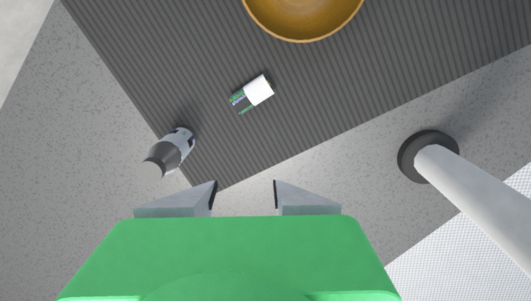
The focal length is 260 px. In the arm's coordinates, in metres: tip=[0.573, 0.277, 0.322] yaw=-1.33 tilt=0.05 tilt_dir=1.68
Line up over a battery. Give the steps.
Battery: at (251, 95)
Spot straight below the gripper: (262, 101)
Gap right in the picture: about -0.014 m
Gap up in the picture: about 0.016 m
Picture right, in the arm's axes = (cos(yaw), sin(yaw)) = (cos(-1.33), sin(-1.33)) = (0.238, -0.971)
Picture up, in the arm's axes = (-sin(yaw), cos(yaw)) = (0.971, 0.238)
Move = gap right * picture right + gap up * picture up = -0.014 * (0.238, -0.971) + 0.016 * (0.971, 0.238) = (0.012, 0.017) m
Target = tip + move = (0.573, 0.277) + (0.012, 0.017) = (0.585, 0.294) m
Length of the move = sqrt(0.012^2 + 0.017^2) = 0.021 m
Lined up already (within 0.02 m)? 0.021 >= 0.02, so no
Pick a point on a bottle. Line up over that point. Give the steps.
Bottle: at (167, 154)
Spot straight below the gripper: (262, 101)
Gap right in the picture: about -0.118 m
Gap up in the picture: about -0.048 m
Picture right, in the arm's axes = (cos(yaw), sin(yaw)) = (cos(-1.33), sin(-1.33)) = (0.238, -0.971)
Picture up, in the arm's axes = (-sin(yaw), cos(yaw)) = (0.971, 0.238)
Move = gap right * picture right + gap up * picture up = -0.118 * (0.238, -0.971) + (-0.048) * (0.971, 0.238) = (-0.075, 0.103) m
Target = tip + move = (0.573, 0.277) + (-0.075, 0.103) = (0.498, 0.380) m
Length of the move = sqrt((-0.075)^2 + 0.103^2) = 0.127 m
Lined up already (within 0.02 m)? 0.127 >= 0.02, so no
